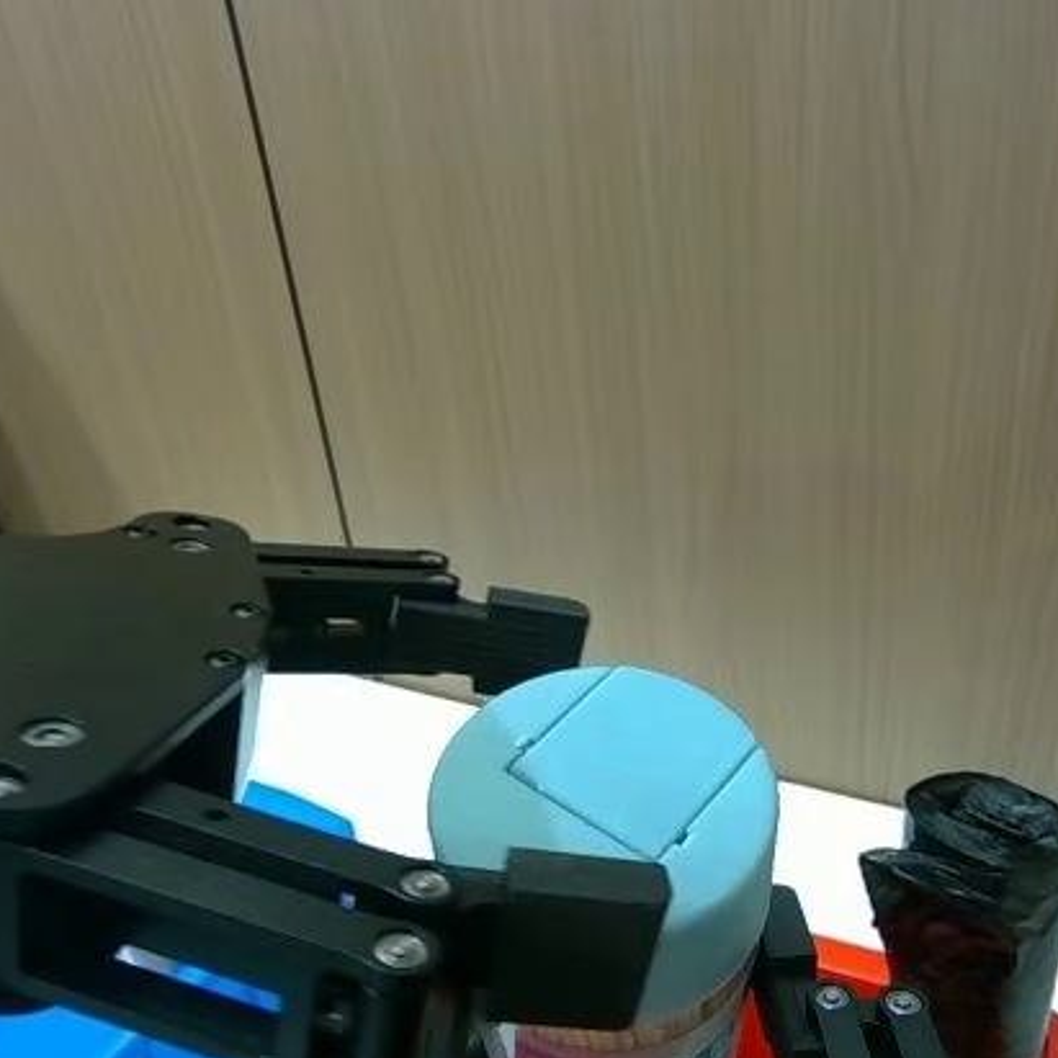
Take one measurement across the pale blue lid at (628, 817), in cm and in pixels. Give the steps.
Real size ≈ 4.1 cm
Endpoints: (486, 705), (762, 924)
Size in pixels = sqrt((762 - 486)^2 + (924 - 705)^2) = 352 px
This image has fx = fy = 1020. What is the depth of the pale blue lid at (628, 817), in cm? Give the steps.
Depth = focal length * real size / size in pixels = 1020 * 4.1 / 352 = 11.9 cm
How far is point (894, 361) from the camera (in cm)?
42.7
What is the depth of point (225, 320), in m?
0.60
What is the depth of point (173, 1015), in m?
0.11
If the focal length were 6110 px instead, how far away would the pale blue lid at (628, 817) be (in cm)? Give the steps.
Depth = focal length * real size / size in pixels = 6110 * 4.1 / 352 = 71.2 cm
